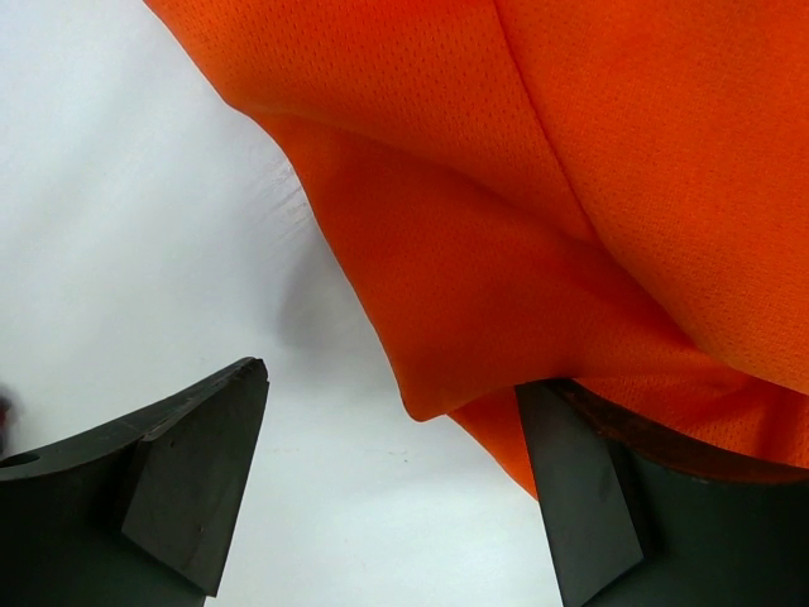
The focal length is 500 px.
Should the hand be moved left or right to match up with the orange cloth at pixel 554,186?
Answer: Right
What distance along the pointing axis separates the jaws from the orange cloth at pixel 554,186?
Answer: 0.8 centimeters
